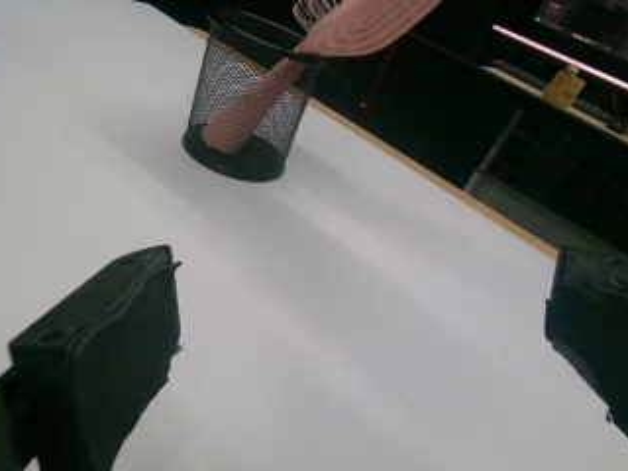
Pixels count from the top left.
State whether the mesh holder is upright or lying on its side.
Upright.
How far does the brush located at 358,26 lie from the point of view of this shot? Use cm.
25.7 cm.
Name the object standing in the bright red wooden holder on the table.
The holder is black mesh; it holds a pink brush-like object.
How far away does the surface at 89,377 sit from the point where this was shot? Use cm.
6.1 cm.
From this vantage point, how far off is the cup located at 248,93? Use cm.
28.8 cm.
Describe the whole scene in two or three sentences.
A black mesh holder stands on a white tabletop with a pink brush-like object leaning inside it. Two dark gripper fingers reach in from the lower left and right edges. Beyond the table is a dark area with a small yellowish bottle on another surface.
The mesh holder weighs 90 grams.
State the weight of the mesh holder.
90 grams.
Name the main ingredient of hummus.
Chickpeas.
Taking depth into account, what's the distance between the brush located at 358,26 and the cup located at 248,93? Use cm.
8.3 cm.
